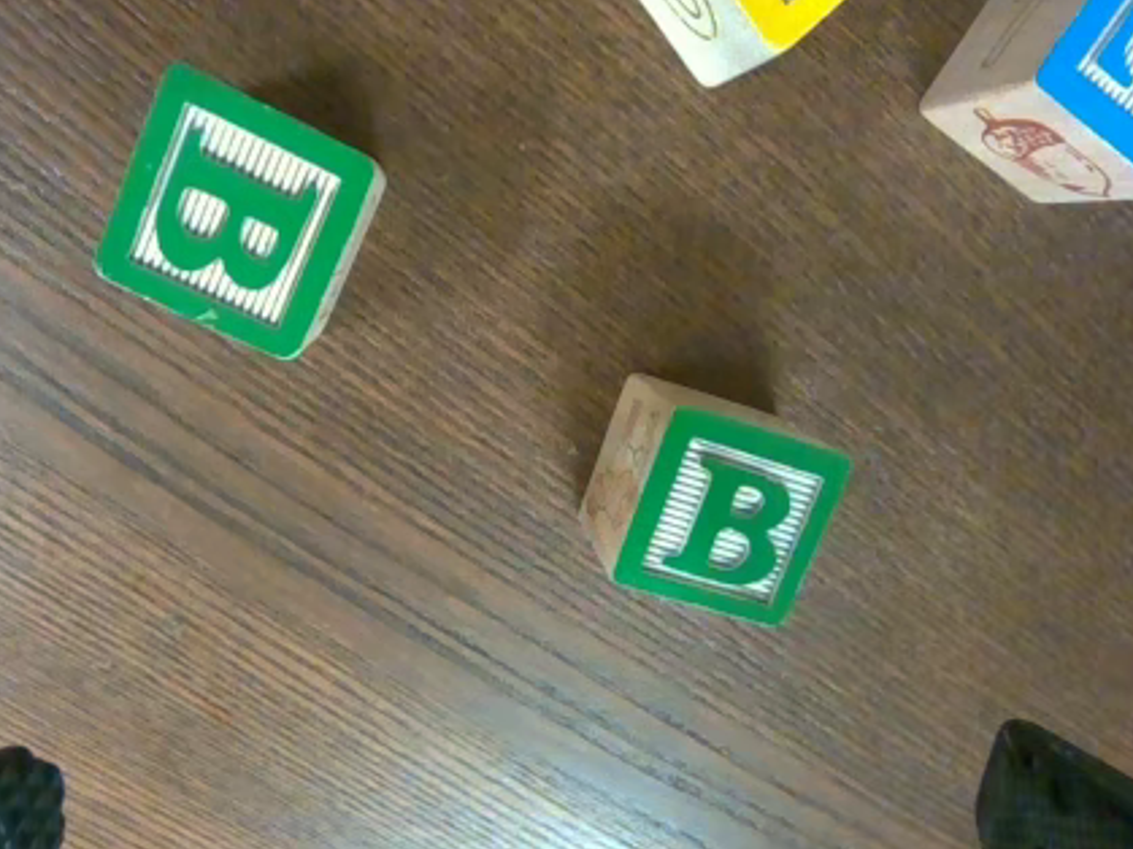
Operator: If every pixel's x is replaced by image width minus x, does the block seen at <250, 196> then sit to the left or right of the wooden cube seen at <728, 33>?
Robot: right
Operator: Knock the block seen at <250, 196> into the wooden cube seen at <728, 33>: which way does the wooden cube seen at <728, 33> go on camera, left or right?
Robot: right
